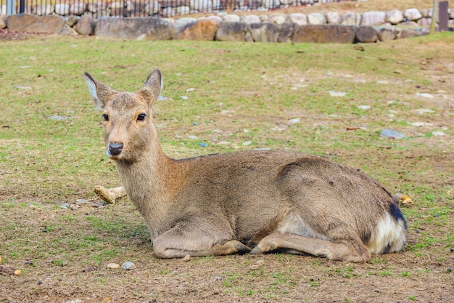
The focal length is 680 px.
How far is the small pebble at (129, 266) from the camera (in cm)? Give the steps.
Opposite edges: (120, 266), (136, 266)
Real span ≈ 12.4 cm
Span in the image = 136 - 120 = 16 px
Depth = focal length · real span / span in the image = 680 · 12.4 / 16 = 527.0 cm
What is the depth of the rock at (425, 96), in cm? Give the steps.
Opposite edges: (416, 94), (433, 96)
Real span ≈ 33.0 cm
Span in the image = √((433 - 416)² + (96 - 94)²) = 17 px
Depth = focal length · real span / span in the image = 680 · 33.0 / 17 = 1320.0 cm
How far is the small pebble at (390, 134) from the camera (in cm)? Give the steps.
Opposite edges: (380, 132), (404, 136)
Real span ≈ 37.7 cm
Span in the image = √((404 - 380)² + (136 - 132)²) = 24 px
Depth = focal length · real span / span in the image = 680 · 37.7 / 24 = 1068.2 cm
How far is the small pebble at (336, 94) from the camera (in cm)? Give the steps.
Opposite edges: (328, 92), (346, 94)
Real span ≈ 33.0 cm
Span in the image = √((346 - 328)² + (94 - 92)²) = 18 px
Depth = focal length · real span / span in the image = 680 · 33.0 / 18 = 1246.7 cm
